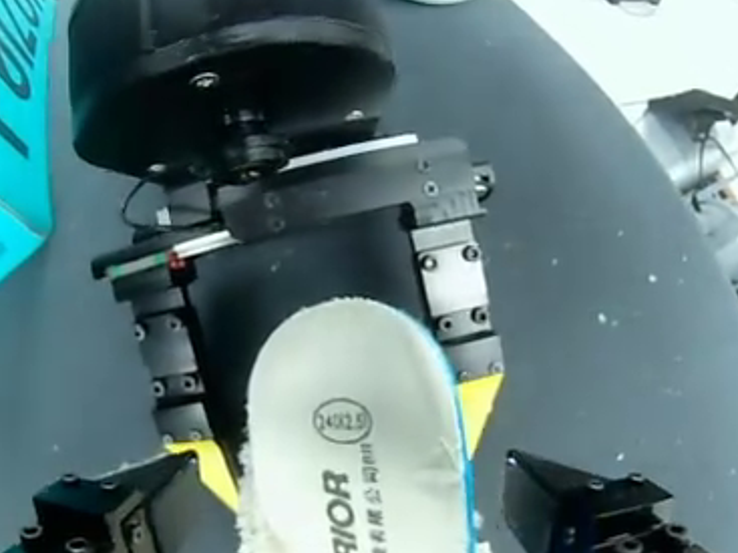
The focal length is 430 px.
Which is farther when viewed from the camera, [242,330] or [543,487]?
[242,330]

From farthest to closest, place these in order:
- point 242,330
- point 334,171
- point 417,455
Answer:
point 242,330 → point 334,171 → point 417,455

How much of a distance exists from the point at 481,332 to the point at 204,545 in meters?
0.143

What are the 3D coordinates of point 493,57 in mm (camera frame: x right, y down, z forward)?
(81, -143, 242)

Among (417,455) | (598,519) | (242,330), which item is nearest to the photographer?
(598,519)

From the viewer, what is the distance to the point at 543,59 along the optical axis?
0.798 ft

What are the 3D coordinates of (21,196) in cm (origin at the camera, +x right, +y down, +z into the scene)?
(-19.1, -5.0, 17.5)

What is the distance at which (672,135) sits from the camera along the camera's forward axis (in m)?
0.756

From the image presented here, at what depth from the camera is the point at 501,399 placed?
16.7 cm

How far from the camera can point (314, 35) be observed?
56mm

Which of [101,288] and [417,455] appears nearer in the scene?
[417,455]

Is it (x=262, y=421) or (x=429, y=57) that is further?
(x=429, y=57)

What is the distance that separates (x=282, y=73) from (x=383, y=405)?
7.4 cm

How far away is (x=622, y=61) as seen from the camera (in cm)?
130.3

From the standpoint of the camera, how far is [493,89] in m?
0.230

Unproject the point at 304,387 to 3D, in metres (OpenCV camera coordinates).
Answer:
(-0.016, 0.028, 0.103)

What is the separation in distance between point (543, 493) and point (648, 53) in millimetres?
2001

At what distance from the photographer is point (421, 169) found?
122mm

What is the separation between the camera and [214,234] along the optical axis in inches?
5.06

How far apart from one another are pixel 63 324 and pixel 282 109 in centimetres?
18.6

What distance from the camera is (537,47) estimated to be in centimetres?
24.9

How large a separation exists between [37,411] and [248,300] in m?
0.134

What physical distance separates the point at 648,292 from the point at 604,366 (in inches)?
1.97
